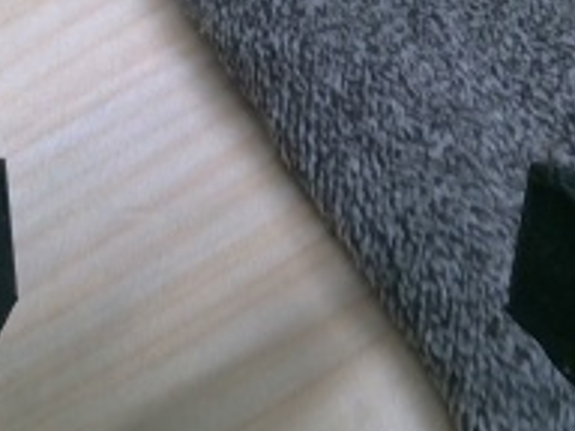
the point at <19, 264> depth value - 4.8 inches.
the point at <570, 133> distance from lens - 6.1 inches.
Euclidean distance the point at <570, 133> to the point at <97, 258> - 4.3 inches.
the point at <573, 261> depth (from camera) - 3.4 inches.
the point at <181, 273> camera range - 5.1 inches.
